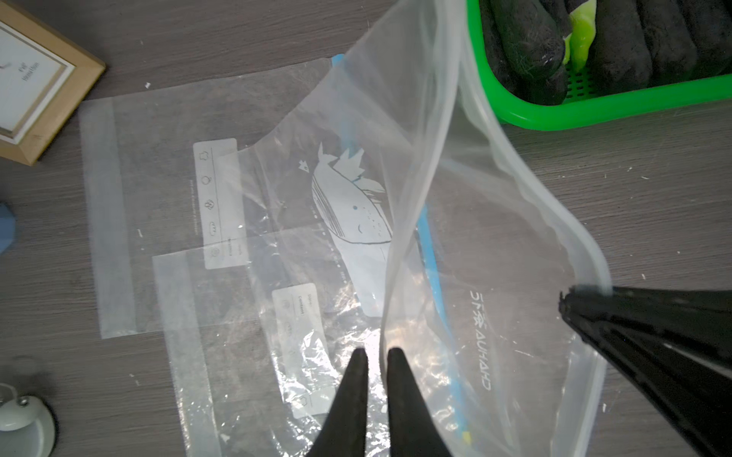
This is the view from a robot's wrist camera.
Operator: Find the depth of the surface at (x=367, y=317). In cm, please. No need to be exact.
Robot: 28 cm.
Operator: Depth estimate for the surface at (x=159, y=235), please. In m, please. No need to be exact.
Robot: 0.29 m.
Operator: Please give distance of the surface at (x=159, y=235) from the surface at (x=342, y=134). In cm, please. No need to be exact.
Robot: 23 cm.
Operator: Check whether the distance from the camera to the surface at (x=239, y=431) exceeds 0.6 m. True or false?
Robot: False.
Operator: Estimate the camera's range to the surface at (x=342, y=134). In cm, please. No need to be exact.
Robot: 28 cm.
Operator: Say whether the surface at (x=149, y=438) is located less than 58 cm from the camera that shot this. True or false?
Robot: True.
